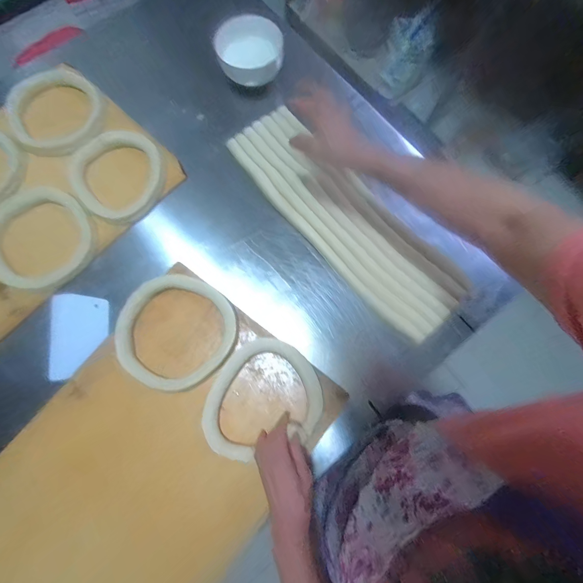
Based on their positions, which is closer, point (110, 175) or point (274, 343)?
point (274, 343)

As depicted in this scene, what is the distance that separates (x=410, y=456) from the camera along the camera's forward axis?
0.28 m

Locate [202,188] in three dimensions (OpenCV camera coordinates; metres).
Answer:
(-0.200, -0.232, 0.682)

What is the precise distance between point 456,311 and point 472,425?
1.235 feet

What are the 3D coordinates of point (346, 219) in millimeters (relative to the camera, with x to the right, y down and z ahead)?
(114, -149, 625)

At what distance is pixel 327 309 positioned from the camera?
0.59 metres

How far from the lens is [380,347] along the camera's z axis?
1.911ft

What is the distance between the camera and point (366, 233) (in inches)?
24.29

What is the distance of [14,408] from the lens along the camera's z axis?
28.24 inches

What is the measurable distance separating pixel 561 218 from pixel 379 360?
0.35 m

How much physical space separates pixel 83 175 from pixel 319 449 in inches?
27.31

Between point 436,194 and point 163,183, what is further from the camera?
point 163,183

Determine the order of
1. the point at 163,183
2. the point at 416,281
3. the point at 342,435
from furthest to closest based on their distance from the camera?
the point at 163,183 > the point at 416,281 > the point at 342,435

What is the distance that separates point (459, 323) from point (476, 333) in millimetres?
42

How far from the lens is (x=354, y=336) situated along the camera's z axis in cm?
58.7

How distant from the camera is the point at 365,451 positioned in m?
0.46

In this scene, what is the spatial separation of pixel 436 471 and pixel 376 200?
20.77 inches

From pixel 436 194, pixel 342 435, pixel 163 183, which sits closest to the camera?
pixel 436 194

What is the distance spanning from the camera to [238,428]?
546 millimetres

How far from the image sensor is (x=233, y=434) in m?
0.54

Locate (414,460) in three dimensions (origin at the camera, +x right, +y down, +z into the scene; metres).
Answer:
(0.112, 0.153, 0.273)

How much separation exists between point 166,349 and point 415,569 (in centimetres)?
49.4

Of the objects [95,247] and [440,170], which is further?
[95,247]
